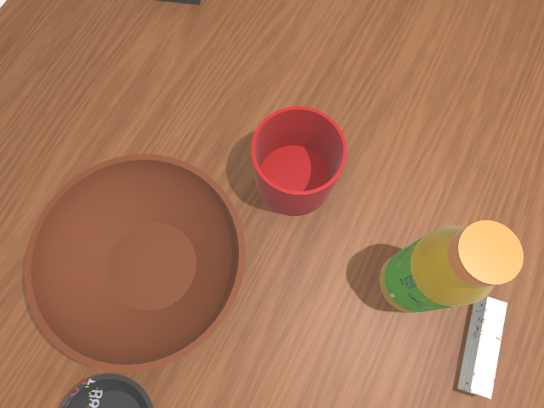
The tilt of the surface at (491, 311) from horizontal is 0°.
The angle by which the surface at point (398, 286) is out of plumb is 0°.
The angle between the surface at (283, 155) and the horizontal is 0°.
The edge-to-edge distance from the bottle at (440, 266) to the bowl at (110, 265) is 9.6 centimeters.
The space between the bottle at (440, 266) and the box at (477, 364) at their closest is 2.5 centimeters.
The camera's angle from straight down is 17°.
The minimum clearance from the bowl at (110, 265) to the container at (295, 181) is 2.3 centimeters.
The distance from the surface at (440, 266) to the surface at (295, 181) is 14.2 centimeters.
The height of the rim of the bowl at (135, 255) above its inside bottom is 4.1 centimeters.
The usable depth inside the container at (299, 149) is 5.4 centimeters.
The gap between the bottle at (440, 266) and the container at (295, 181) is 6.1 centimeters.
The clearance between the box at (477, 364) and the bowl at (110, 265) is 16.0 centimeters.
